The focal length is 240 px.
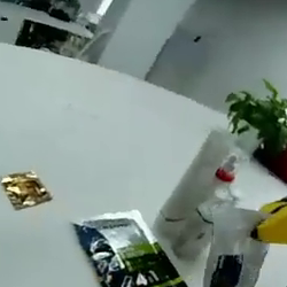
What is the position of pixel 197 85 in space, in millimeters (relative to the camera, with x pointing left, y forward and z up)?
(-727, 3297, 825)

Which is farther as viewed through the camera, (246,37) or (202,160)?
(246,37)

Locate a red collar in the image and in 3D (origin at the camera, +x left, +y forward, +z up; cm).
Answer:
(227,172), at (-12.7, 35.0, -4.3)

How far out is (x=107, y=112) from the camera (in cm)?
70.8

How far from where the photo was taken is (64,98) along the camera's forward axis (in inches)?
26.17

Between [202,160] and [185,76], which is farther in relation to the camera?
[185,76]

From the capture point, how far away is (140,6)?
2.640 m

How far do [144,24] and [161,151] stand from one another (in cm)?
266.9

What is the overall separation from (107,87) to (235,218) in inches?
33.76

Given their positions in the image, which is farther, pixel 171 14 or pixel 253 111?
pixel 171 14

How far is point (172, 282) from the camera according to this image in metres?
0.286

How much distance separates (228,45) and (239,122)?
7.848 ft

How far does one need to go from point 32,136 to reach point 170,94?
1.026 meters

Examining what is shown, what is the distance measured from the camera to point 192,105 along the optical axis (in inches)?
55.56

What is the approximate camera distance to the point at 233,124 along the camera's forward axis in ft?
3.516

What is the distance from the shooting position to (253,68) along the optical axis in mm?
2704

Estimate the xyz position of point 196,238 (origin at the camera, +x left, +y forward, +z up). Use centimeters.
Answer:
(-7.3, 32.1, -13.4)

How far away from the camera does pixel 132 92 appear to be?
103.1cm
